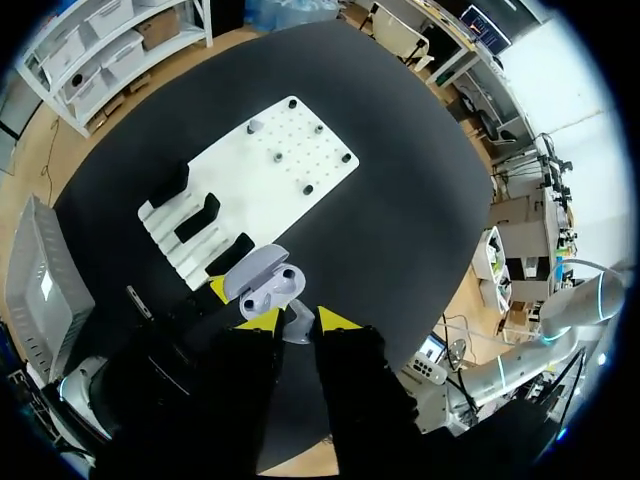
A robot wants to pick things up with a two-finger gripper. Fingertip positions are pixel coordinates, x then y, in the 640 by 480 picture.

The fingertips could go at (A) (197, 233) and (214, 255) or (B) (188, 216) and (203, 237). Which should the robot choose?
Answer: B

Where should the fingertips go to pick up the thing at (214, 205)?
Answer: [[191, 208], [211, 234]]

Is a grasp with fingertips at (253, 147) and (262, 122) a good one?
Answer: Yes

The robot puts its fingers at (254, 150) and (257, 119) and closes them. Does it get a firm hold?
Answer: Yes

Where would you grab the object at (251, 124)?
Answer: [[245, 142], [265, 125]]

